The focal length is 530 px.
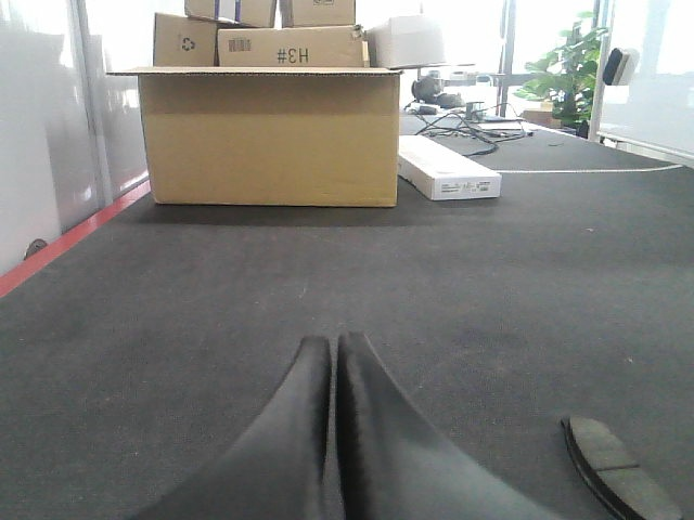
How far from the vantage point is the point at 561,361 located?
484 millimetres

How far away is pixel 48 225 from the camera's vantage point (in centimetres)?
86.1

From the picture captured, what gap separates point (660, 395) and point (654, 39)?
4.807ft

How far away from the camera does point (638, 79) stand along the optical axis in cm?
162.0

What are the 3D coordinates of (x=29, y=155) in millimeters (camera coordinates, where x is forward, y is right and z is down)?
(825, -462, -124)

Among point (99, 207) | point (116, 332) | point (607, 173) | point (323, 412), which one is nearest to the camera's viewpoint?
point (323, 412)

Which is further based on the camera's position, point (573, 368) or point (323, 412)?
point (573, 368)

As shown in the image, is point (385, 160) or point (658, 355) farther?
point (385, 160)

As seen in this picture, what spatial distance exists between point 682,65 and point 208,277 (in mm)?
1398

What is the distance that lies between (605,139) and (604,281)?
132.4 cm

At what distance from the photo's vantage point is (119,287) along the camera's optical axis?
0.648 meters

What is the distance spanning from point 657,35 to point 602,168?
504 millimetres

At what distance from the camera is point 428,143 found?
1.393 meters

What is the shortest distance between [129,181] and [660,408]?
106.3 centimetres

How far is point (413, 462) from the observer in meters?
0.072

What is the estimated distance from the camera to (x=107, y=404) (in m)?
0.428

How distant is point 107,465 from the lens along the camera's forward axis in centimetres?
36.5

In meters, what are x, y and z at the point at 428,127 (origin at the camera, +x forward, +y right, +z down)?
(2.157, 0.387, -0.442)

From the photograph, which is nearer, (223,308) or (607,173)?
(223,308)

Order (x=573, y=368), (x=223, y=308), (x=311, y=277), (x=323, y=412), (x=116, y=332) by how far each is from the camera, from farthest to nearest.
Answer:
(x=311, y=277) → (x=223, y=308) → (x=116, y=332) → (x=573, y=368) → (x=323, y=412)

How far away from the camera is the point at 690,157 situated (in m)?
1.375

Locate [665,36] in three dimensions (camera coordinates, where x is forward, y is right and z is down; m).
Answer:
(1.491, 0.923, -0.558)

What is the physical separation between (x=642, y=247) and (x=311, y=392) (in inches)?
32.45
